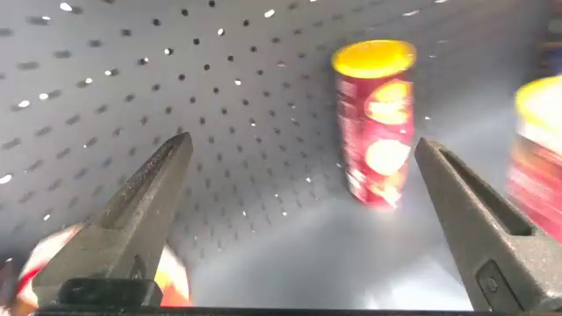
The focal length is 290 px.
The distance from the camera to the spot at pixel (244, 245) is 0.397 m.
